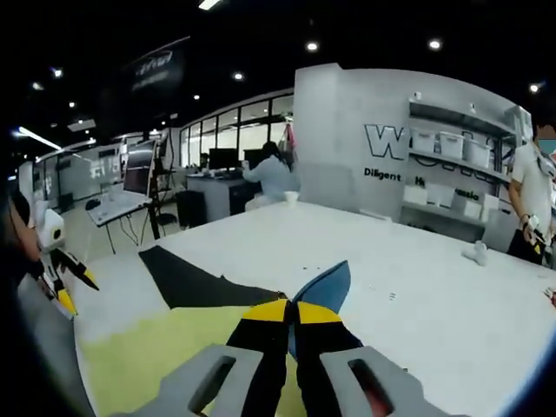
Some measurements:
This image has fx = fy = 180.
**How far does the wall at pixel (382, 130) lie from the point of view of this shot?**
2.05m.

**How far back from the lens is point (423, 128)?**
1.68m.

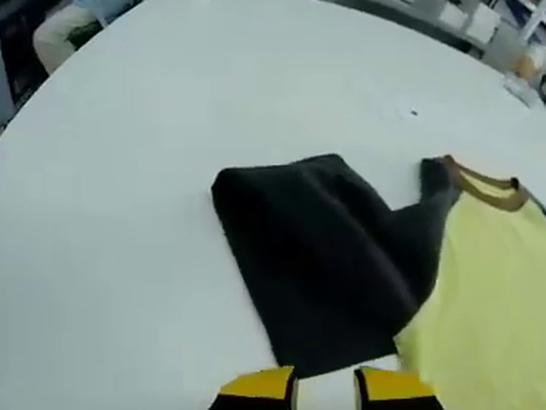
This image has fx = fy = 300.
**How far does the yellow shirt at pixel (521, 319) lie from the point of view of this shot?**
0.17m.

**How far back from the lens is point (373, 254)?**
0.16m.

